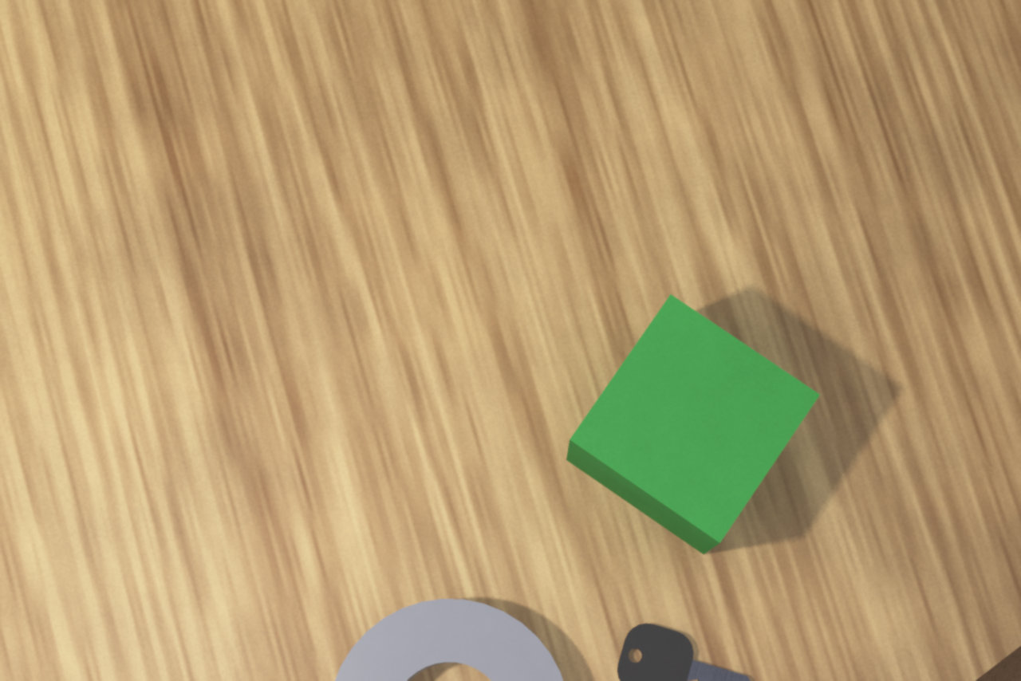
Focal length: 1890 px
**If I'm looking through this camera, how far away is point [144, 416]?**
552 mm

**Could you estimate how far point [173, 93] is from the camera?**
569 mm

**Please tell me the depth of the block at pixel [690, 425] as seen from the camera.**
501 mm

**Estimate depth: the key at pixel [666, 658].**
534 mm

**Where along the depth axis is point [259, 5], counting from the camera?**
573 mm

